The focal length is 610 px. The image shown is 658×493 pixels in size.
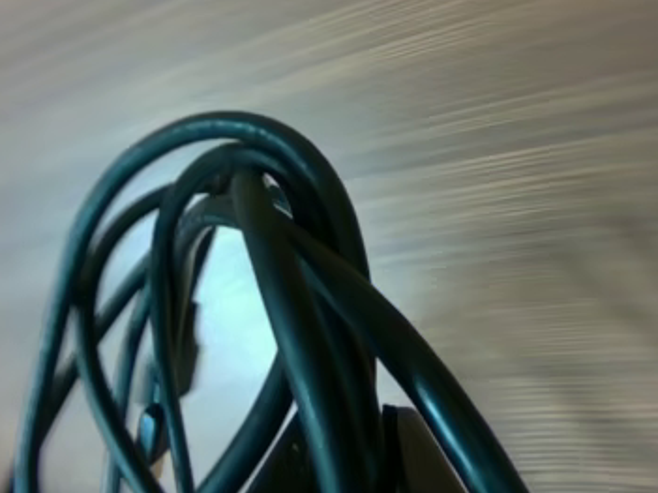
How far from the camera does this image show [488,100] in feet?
0.903

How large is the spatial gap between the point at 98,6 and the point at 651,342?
380 millimetres

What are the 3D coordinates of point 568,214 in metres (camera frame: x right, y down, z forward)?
(0.104, -0.014, 0.256)

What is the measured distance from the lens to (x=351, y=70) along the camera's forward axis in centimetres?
31.0

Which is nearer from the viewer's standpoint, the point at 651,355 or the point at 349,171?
the point at 651,355

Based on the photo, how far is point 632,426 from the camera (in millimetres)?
240

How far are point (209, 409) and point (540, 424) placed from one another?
175 mm

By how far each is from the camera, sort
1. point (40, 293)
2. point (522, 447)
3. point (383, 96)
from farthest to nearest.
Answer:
point (40, 293) > point (383, 96) > point (522, 447)

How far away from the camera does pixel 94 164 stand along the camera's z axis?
39.2cm

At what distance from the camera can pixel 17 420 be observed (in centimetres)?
40.8

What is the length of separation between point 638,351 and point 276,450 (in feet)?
0.688

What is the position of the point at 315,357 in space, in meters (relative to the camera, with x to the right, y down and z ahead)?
(-0.001, 0.013, 0.075)

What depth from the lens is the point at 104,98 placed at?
392mm

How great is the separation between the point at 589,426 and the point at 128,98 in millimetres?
316

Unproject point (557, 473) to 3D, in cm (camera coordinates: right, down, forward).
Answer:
(9.6, 9.4, 25.3)

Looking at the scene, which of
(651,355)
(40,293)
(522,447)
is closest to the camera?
(651,355)

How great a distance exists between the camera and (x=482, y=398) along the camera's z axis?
10.59 inches

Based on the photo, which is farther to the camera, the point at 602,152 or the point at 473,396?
the point at 473,396

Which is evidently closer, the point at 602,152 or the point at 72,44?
the point at 602,152

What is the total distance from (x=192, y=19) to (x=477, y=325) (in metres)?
0.244

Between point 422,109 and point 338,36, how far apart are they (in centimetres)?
6.5

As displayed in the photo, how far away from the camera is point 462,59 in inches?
11.11

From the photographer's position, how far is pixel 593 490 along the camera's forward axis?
24.6 cm
